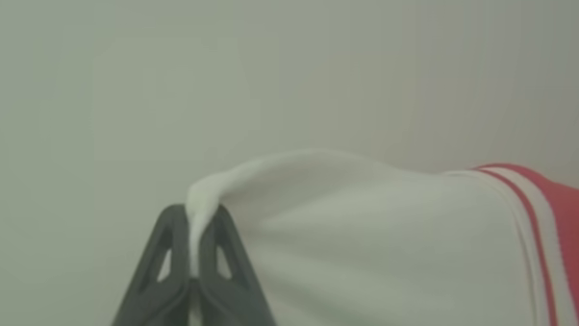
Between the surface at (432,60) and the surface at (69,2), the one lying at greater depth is the surface at (432,60).
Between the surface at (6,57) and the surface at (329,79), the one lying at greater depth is the surface at (329,79).
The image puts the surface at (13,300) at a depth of 27 centimeters.
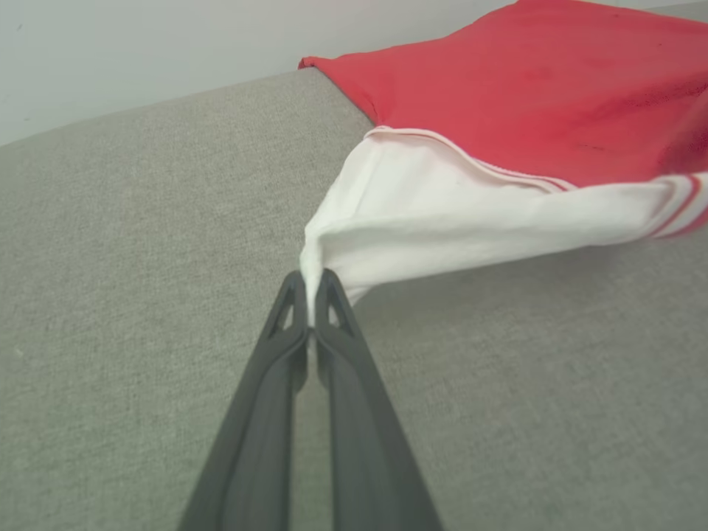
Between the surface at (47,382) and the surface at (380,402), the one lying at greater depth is the surface at (47,382).
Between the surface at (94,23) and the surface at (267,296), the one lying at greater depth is the surface at (94,23).
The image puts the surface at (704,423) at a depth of 14 centimeters.
